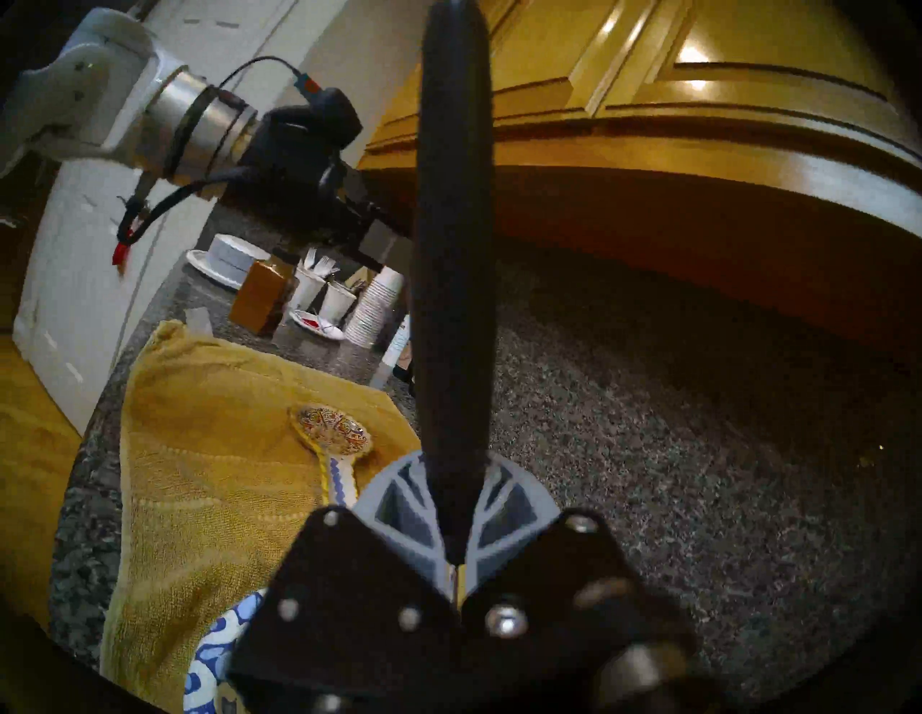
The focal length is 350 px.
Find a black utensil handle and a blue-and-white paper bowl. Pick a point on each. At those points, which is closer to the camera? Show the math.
Black utensil handle: at (451, 250), depth ≈ 6.9 cm
Blue-and-white paper bowl: at (210, 647), depth ≈ 12.1 cm
Depths: 6.9 < 12.1
Closer: black utensil handle
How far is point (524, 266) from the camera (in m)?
0.818
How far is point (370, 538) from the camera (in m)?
0.072
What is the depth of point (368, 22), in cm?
90.8
